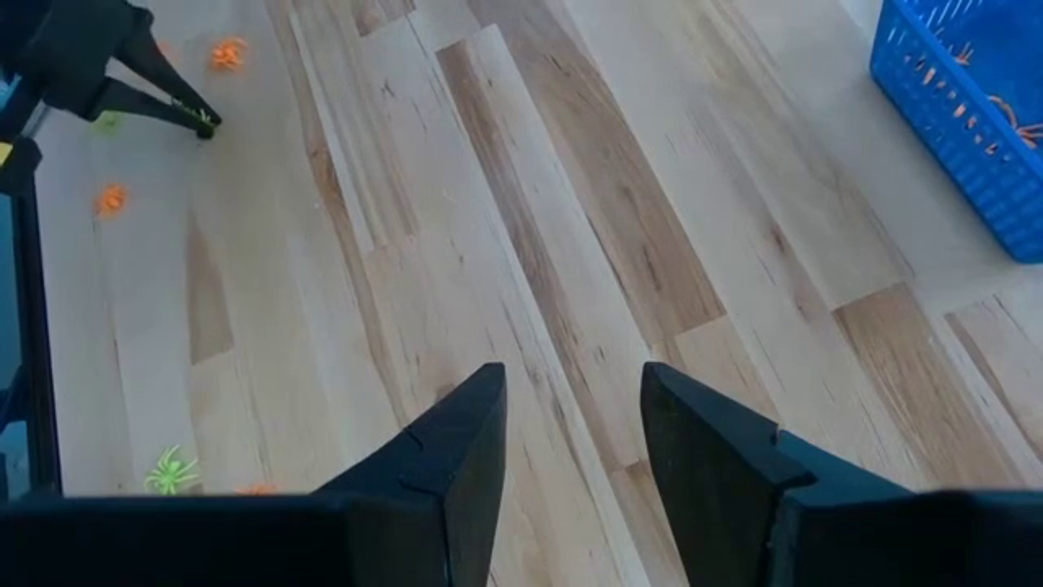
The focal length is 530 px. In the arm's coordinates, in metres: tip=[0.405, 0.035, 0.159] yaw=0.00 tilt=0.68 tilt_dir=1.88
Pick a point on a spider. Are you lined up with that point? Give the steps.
Spider: pixel (171, 473)
Where the gripper would land if lowered vertically: (633, 423)
Error right in the picture ≈ -0.271 m
Error up in the picture ≈ -0.027 m
Picture right, in the arm's axes = (cos(yaw), sin(yaw)) = (cos(0.00), sin(0.00)) = (1.000, 0.000)
Picture up, in the arm's axes = (-sin(yaw), cos(yaw)) = (0.000, 1.000)
Move = error right * picture right + error up * picture up = -0.271 * (1.000, 0.000) + (-0.027) * (0.000, 1.000) = (-0.271, -0.027) m
Goal = tip + move = (0.405, 0.035) + (-0.271, -0.027) = (0.134, 0.008) m
Length of the move = sqrt((-0.271)^2 + (-0.027)^2) = 0.272 m
Lined up (within 0.02 m)? 0.272 >= 0.02, so no
